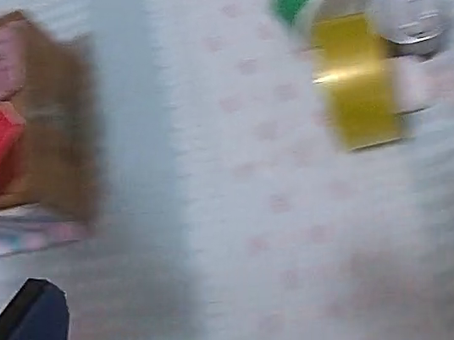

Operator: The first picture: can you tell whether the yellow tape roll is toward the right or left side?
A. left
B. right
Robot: B. right
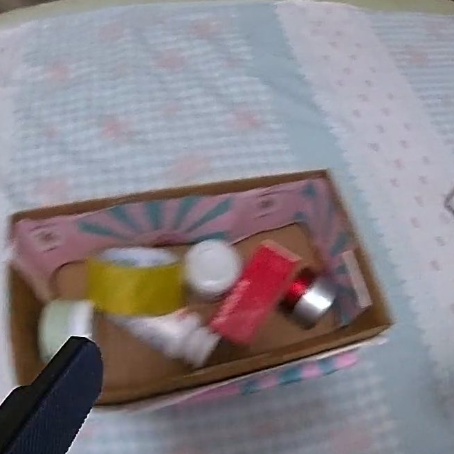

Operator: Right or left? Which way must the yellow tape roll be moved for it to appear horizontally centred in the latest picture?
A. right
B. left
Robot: A. right
